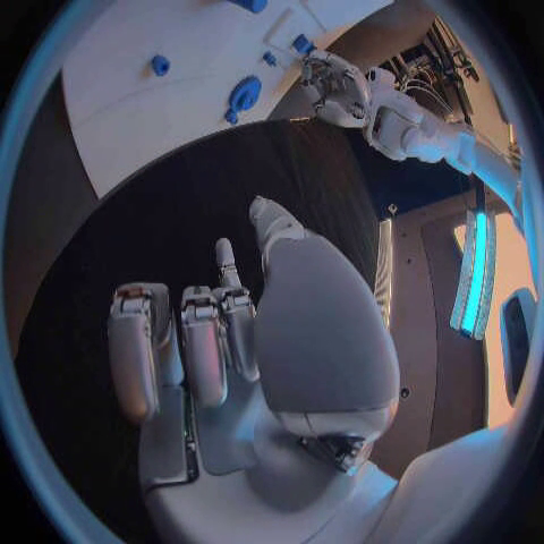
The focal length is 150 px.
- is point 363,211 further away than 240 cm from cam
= No.
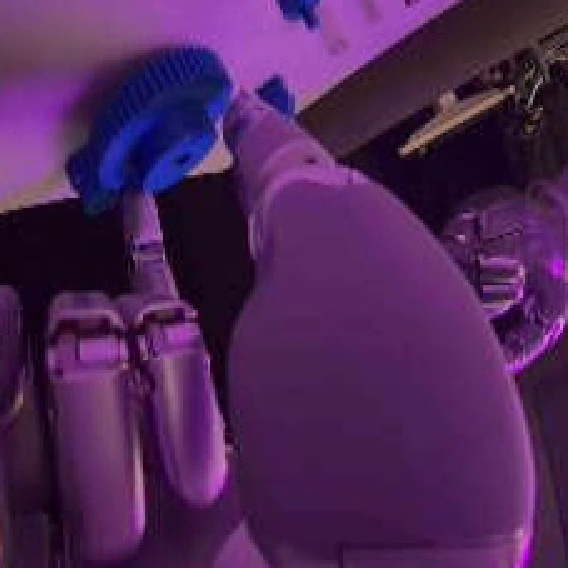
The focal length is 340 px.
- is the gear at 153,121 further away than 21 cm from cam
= No.
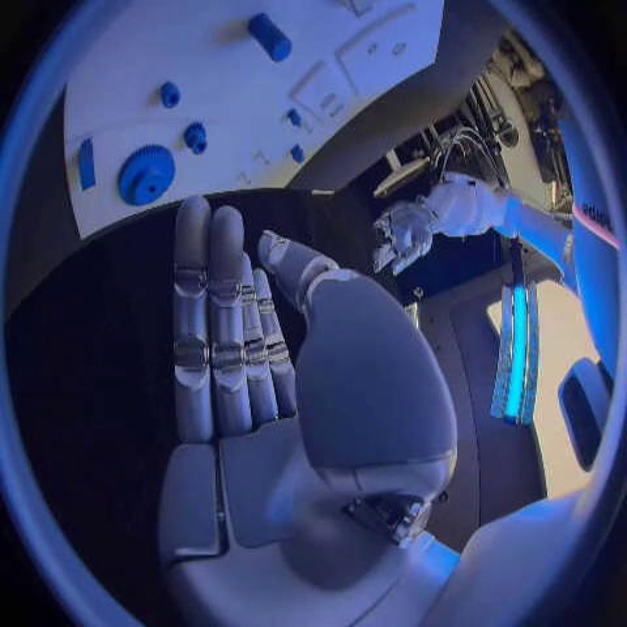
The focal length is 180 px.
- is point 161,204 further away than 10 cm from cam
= Yes.
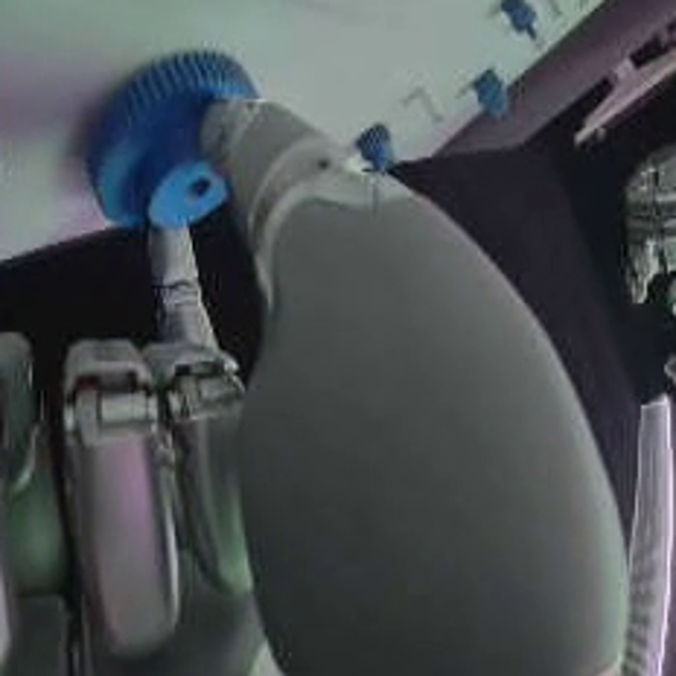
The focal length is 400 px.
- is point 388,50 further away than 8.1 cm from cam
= Yes.
